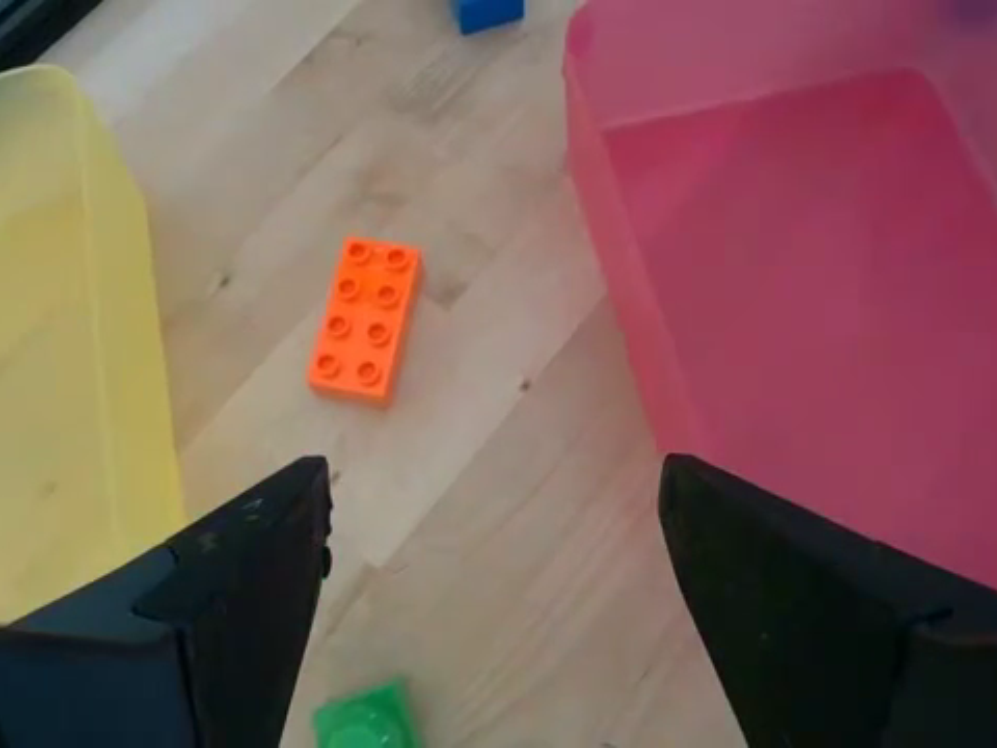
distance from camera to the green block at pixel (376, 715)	22 cm
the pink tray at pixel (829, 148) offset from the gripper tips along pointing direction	21 cm
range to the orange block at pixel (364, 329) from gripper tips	16 cm
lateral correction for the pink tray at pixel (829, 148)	Right
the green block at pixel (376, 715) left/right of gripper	Left
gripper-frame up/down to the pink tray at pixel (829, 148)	Up by 5 cm
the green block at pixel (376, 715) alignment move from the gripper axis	Left by 3 cm; down by 12 cm
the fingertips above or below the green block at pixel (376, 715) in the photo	Above
